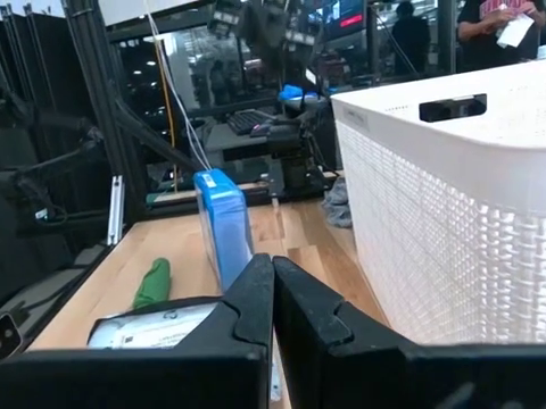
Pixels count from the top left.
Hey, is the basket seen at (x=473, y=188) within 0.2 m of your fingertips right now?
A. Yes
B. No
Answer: A
